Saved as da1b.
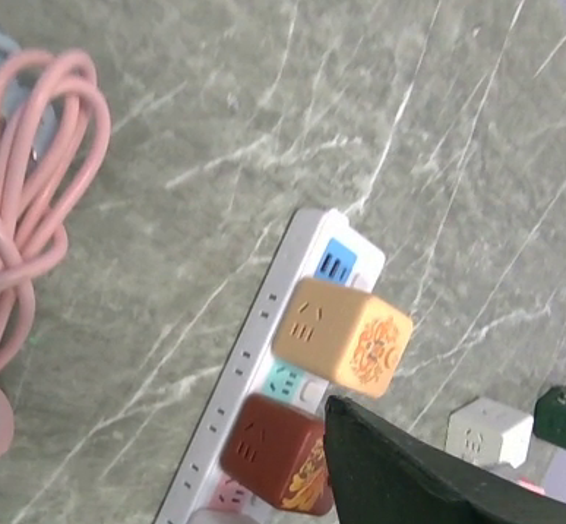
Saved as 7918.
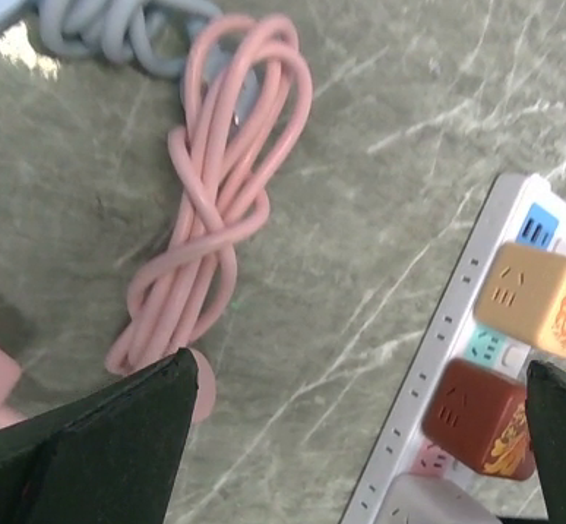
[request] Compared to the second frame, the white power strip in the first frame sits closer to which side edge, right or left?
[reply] Left
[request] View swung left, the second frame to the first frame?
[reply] No
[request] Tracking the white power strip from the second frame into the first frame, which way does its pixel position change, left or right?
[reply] Left
